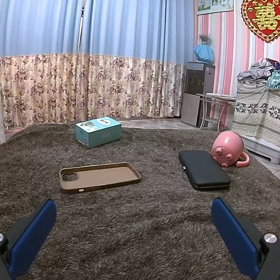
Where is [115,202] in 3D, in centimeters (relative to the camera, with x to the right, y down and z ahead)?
(-3.8, 9.8, 28.6)

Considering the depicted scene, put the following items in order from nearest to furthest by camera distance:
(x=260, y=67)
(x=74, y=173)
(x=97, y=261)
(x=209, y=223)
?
(x=97, y=261) → (x=209, y=223) → (x=74, y=173) → (x=260, y=67)

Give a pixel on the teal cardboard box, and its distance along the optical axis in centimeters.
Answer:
[98, 132], 48.0 centimeters

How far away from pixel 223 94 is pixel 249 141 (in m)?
1.07

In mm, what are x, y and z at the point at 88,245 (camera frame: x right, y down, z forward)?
(-60, 126, 197)

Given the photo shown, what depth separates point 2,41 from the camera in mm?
1596

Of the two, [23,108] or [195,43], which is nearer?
[23,108]

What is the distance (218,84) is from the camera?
2.81 meters

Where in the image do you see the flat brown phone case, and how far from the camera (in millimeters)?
(100,177), 356 millimeters

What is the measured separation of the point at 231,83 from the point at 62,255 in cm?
300.4

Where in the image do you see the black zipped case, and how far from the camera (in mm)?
(203, 170), 380 mm

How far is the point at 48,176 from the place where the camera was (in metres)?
0.34

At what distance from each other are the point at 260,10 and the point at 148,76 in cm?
210.4

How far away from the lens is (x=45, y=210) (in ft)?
0.28

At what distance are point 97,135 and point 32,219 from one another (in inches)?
16.21

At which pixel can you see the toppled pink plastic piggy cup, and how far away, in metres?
(227, 151), 0.415 metres

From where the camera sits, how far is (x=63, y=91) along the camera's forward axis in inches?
89.25

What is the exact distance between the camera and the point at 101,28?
2210 millimetres

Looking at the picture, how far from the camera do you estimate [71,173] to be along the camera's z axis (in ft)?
1.17

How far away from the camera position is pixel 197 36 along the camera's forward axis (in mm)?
2890

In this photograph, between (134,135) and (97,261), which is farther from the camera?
(134,135)
